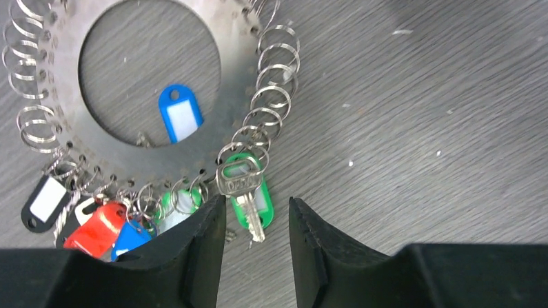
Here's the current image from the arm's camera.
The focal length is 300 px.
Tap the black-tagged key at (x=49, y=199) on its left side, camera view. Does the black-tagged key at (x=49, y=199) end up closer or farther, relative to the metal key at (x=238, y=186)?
closer
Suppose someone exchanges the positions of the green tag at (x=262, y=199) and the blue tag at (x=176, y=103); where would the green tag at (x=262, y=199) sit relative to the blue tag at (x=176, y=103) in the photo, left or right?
left
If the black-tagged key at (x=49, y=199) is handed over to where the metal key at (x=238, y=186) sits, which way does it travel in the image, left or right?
right
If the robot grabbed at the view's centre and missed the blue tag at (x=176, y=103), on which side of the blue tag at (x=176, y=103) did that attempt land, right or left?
right
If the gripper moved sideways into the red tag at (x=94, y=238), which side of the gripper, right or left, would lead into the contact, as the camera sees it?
left
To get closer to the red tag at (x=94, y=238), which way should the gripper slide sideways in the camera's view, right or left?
left
